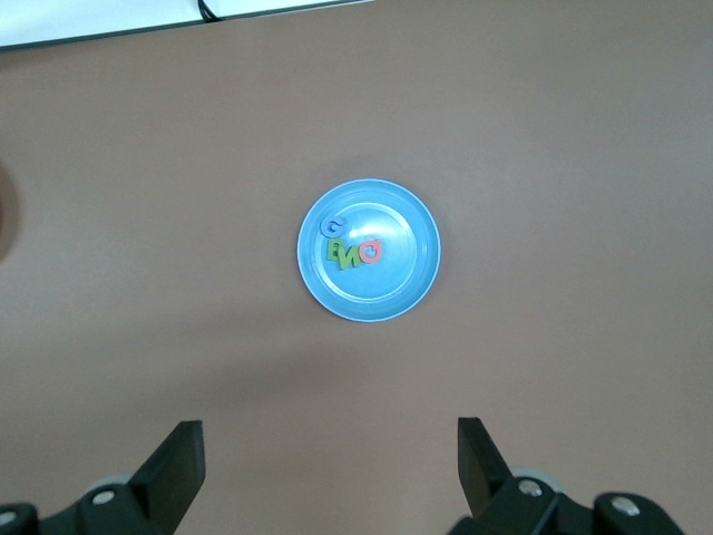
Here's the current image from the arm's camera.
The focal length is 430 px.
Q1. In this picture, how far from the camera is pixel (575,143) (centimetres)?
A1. 61.3 cm

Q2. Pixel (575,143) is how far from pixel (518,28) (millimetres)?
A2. 181 mm

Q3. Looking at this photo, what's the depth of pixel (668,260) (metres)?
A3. 0.623 m

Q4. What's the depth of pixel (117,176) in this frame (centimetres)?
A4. 61.2 cm

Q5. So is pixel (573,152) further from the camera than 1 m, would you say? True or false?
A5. False

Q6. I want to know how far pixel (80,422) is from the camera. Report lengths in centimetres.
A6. 63.1 cm

